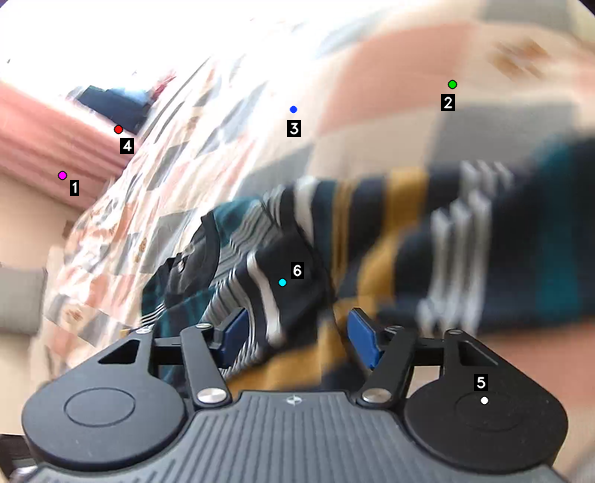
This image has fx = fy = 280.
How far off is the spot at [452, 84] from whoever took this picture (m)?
The spot at [452, 84] is at a depth of 0.193 m.
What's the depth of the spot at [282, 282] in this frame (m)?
The spot at [282, 282] lies at roughly 0.259 m from the camera.
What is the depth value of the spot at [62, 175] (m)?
From the lens, the spot at [62, 175] is about 1.371 m away.
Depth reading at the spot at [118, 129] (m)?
The spot at [118, 129] is at a depth of 1.326 m.
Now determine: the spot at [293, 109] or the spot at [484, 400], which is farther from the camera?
Between the spot at [293, 109] and the spot at [484, 400], the one lying at greater depth is the spot at [293, 109].
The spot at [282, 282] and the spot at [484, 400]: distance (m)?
In the real scene, the spot at [282, 282] and the spot at [484, 400] are separated by 0.218 m, point to point.
